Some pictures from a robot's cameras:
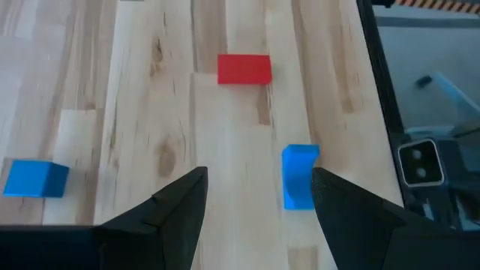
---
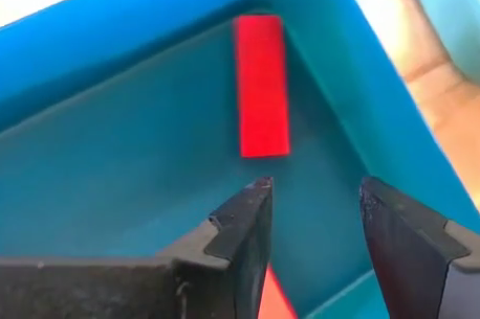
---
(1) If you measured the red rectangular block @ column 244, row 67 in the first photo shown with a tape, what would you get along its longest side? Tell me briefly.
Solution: Estimated 60 mm.
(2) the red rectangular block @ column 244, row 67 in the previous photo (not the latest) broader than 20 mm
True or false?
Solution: True
